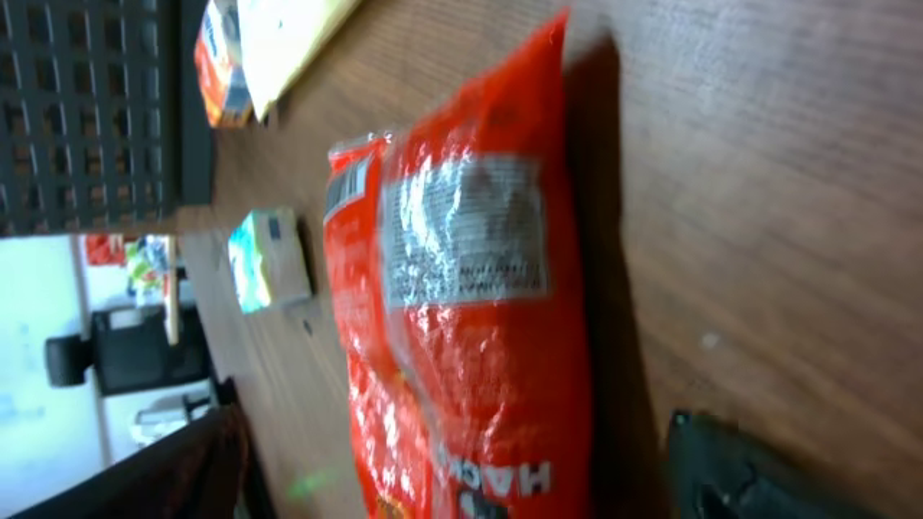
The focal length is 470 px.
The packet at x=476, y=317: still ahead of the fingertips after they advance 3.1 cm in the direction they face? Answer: No.
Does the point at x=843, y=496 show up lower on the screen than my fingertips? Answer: Yes.
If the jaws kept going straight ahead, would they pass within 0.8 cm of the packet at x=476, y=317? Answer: No.
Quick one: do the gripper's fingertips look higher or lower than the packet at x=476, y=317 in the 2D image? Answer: Lower.
